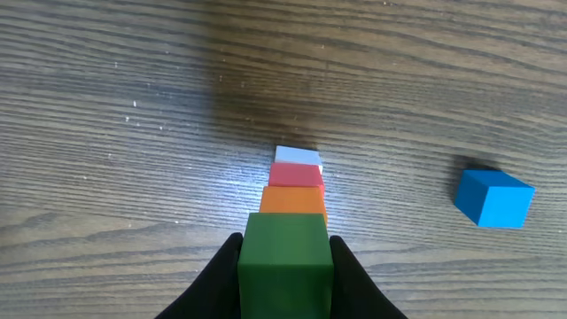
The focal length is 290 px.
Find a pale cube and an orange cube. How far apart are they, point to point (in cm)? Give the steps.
Pale cube: at (298, 155), depth ≈ 16.9 cm
Orange cube: at (294, 201), depth ≈ 11.9 cm
Difference in the image plane ≈ 2.0 cm
Depth difference = 16.9 − 11.9 = 5.0 cm
Distance = √(difference in the image plane² + depth difference²) = √(2.0² + 5.0²) = 5.4 cm
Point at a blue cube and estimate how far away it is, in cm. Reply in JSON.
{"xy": [494, 197], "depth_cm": 16.2}
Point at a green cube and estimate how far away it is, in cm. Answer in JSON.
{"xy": [285, 260], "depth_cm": 7.7}
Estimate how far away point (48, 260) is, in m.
0.210
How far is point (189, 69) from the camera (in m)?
0.167
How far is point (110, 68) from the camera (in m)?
0.167
